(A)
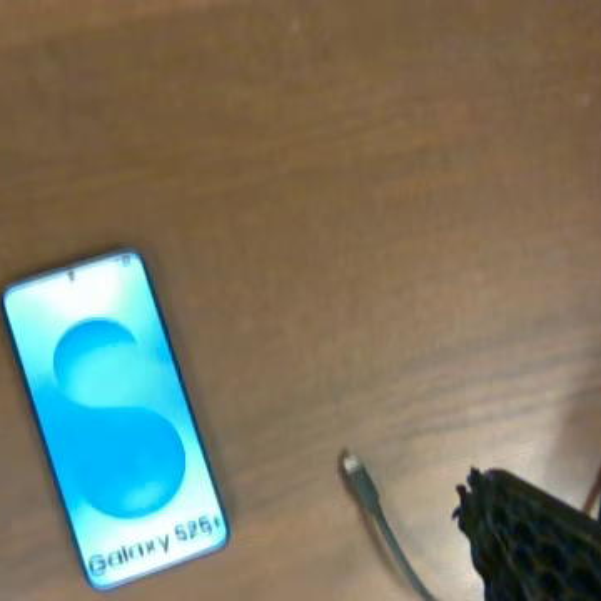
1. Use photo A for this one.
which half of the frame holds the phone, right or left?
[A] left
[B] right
A
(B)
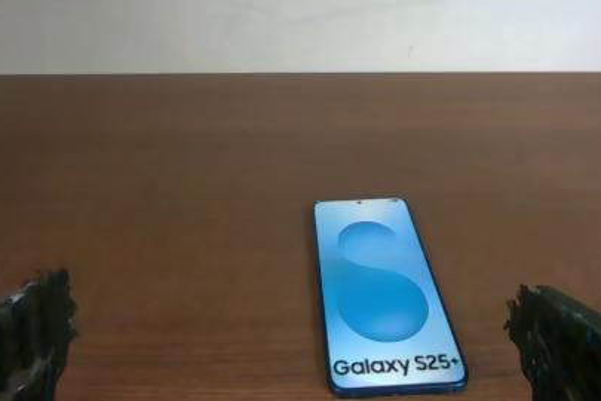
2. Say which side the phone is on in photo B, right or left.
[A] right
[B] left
A
